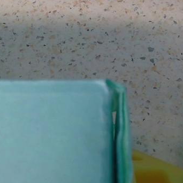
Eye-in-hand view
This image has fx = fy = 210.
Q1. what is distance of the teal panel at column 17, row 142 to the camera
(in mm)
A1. It's about 65mm away.

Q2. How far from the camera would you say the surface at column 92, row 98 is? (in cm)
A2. About 7.0cm.

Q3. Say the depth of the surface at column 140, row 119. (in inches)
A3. I'd say 5.3in.

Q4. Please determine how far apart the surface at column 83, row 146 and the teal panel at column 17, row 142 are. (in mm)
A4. I get 19mm.

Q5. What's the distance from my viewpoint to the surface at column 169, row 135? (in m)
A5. Around 0.130m.

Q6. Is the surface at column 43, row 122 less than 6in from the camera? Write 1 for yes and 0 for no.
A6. 1

